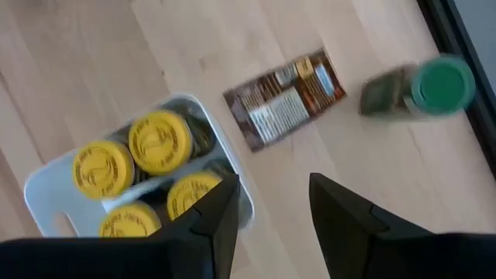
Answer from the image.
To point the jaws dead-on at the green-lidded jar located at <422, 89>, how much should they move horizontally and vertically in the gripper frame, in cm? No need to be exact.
12 centimetres right / 3 centimetres up.
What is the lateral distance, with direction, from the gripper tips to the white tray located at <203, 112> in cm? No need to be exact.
5 centimetres left.
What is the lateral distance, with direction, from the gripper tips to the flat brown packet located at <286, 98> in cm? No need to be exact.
3 centimetres right.
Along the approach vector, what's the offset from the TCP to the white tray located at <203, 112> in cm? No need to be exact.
Roughly 13 centimetres.
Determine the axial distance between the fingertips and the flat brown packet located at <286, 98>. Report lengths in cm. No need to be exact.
Roughly 20 centimetres.
